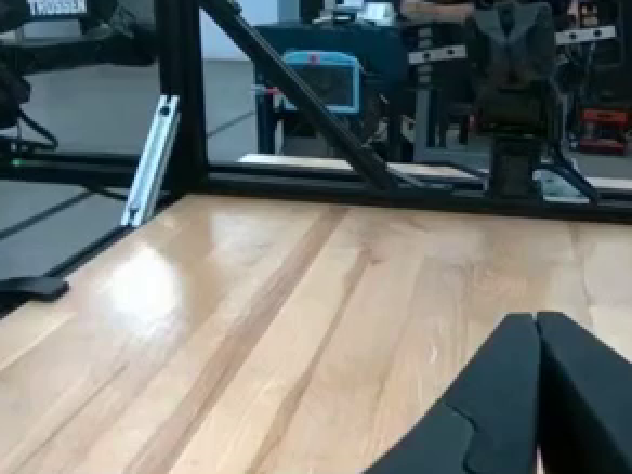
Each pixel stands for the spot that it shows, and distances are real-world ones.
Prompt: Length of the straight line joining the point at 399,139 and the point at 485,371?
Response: 266.1 cm

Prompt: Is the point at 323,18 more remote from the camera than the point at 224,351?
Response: yes

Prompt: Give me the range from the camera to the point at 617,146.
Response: 365.4 cm

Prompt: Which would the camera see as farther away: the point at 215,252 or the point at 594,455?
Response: the point at 215,252

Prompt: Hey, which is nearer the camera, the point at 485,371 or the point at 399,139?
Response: the point at 485,371

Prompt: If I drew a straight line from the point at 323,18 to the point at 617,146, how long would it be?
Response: 188.8 cm

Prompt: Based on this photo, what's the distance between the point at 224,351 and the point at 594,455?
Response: 42.1 cm

